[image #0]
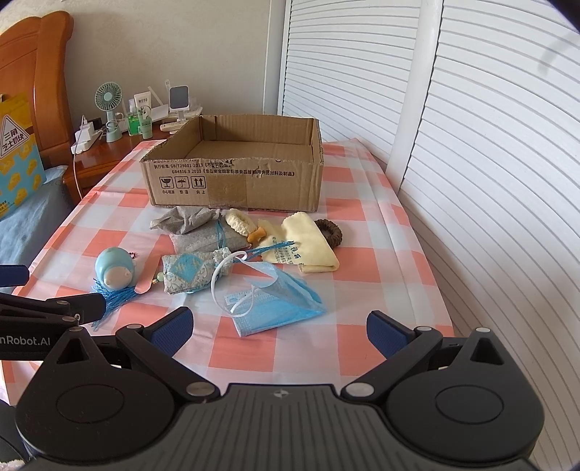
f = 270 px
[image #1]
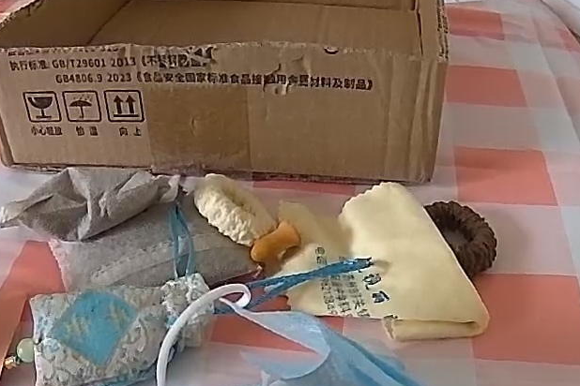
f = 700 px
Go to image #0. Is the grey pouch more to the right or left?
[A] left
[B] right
A
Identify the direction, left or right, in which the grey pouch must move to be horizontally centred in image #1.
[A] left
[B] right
B
